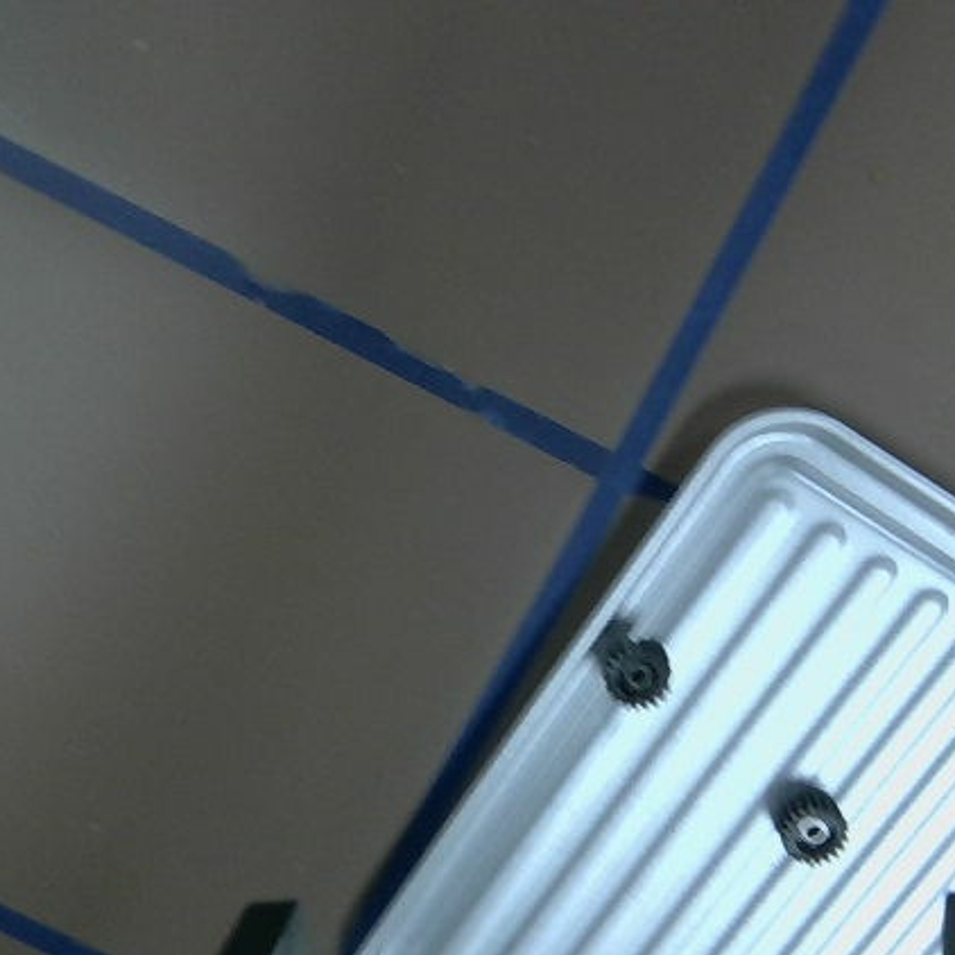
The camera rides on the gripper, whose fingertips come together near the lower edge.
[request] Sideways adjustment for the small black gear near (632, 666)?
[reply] 1.7 cm to the right
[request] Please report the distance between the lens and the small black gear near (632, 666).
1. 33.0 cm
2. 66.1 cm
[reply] 1.
